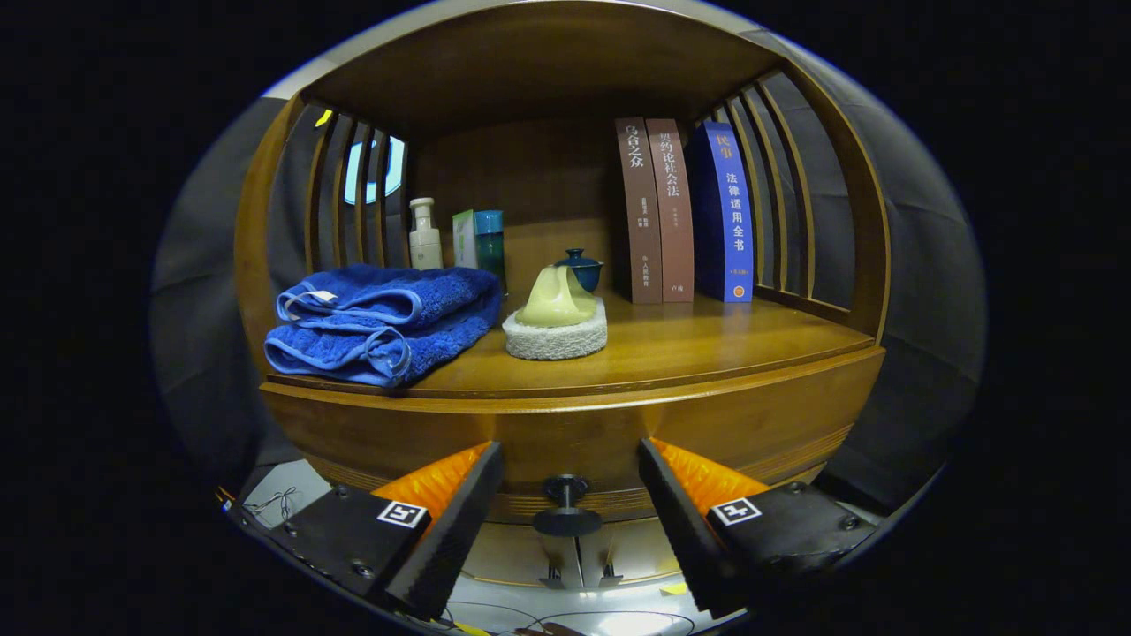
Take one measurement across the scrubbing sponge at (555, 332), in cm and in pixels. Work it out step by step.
Physical size ≈ 6.7 cm
Opposite edges: (506, 341), (606, 324)
Size in pixels = sqrt((606 - 506)^2 + (341 - 324)^2) = 101 px
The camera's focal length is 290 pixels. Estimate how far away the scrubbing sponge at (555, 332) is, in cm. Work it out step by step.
Distance from the camera = focal length * physical size / size in pixels = 290 * 6.7 / 101 = 19.2 cm
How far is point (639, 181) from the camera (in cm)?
27.4
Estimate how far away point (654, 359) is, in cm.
16.9
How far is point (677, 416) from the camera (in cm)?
12.9
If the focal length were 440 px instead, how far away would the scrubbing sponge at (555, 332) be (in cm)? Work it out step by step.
Distance from the camera = focal length * physical size / size in pixels = 440 * 6.7 / 101 = 29.2 cm
